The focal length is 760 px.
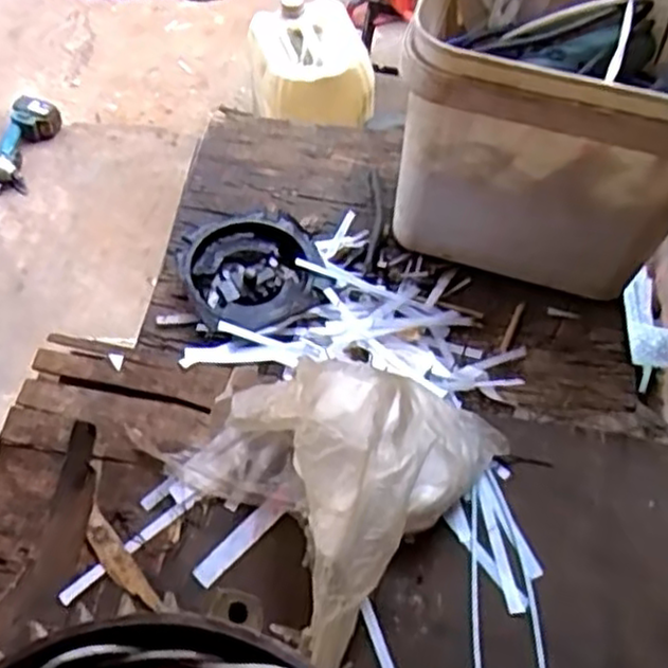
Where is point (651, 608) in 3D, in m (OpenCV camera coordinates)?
(0.186, 0.161, 0.487)

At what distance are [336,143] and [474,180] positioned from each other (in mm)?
193

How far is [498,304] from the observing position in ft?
1.990

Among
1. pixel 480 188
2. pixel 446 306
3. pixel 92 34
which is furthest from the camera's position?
pixel 92 34

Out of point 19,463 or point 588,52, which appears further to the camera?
point 588,52

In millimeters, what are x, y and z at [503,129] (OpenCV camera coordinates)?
(107, -130, 483)

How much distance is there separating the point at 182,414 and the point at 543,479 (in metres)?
0.243

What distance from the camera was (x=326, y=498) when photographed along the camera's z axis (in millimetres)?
422

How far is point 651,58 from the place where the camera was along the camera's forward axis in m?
0.612

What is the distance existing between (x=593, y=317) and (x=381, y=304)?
0.164 m

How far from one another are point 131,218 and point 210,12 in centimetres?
126.1

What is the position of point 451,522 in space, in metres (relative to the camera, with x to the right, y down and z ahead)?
(0.073, 0.118, 0.503)

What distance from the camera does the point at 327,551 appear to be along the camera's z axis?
0.418 m

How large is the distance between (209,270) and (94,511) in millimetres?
209

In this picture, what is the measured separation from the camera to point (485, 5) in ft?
1.925

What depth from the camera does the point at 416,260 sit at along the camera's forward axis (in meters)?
0.623

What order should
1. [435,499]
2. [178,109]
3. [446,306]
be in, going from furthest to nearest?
1. [178,109]
2. [446,306]
3. [435,499]

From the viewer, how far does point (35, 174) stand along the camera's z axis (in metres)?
1.752

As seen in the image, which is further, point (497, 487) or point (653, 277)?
point (653, 277)

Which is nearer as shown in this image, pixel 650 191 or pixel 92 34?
pixel 650 191

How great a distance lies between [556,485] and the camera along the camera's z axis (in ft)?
1.707

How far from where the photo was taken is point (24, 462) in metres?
0.474

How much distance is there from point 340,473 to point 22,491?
0.207 meters
